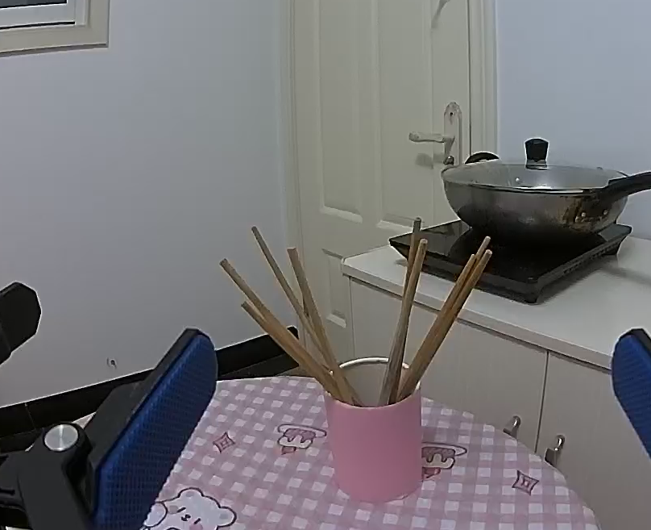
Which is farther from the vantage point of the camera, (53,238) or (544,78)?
(53,238)

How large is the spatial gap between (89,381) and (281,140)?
3.896 feet

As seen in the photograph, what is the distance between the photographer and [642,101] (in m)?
0.77

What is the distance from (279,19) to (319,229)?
820mm

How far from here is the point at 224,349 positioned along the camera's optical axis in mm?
1970

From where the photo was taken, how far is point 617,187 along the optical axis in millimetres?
555

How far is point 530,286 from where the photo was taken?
604 mm

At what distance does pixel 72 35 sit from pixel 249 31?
675 mm

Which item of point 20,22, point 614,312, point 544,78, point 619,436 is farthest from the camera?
point 20,22

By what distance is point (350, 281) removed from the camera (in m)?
0.84

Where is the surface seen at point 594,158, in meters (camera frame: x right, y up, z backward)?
(0.546, 0.209, -0.897)

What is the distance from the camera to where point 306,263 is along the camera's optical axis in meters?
1.96

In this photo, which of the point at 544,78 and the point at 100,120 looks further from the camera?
the point at 100,120

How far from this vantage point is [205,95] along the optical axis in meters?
1.70

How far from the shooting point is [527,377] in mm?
575

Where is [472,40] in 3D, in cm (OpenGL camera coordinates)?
(34.2, 53.2, -106.6)

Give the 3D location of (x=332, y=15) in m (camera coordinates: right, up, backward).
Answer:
(0.002, 0.814, -1.505)

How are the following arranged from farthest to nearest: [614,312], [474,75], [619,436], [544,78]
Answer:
[474,75] > [544,78] > [614,312] > [619,436]

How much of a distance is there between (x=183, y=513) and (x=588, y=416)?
44.7cm

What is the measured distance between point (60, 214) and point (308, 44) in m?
1.05

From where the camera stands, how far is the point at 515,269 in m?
0.65

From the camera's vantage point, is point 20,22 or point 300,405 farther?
point 20,22

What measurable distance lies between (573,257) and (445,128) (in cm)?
65.4
